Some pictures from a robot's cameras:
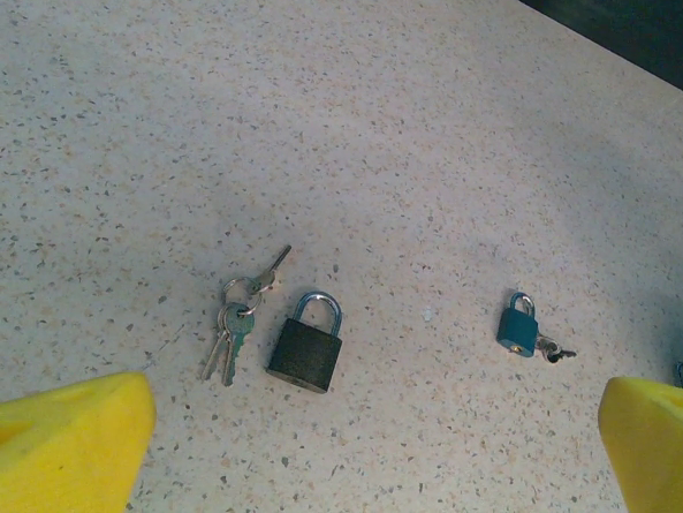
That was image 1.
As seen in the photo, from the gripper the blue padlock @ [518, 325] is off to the right.
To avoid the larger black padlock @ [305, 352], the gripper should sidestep right.
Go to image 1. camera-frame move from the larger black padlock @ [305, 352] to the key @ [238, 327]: 3 cm left, 1 cm up and 0 cm back
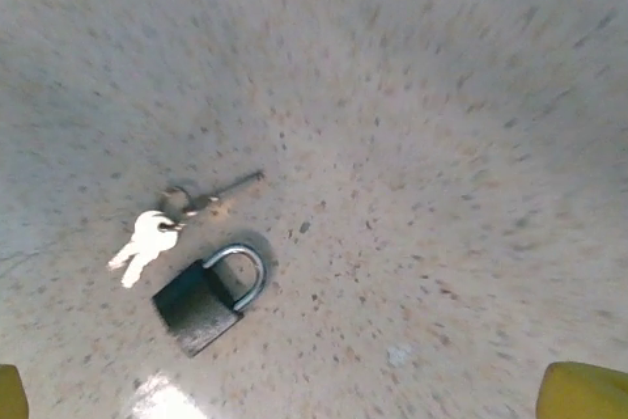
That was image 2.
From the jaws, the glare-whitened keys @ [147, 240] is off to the left as seen in the photo.
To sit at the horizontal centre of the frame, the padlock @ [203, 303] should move right.
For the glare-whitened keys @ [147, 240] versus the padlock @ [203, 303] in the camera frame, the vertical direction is up.
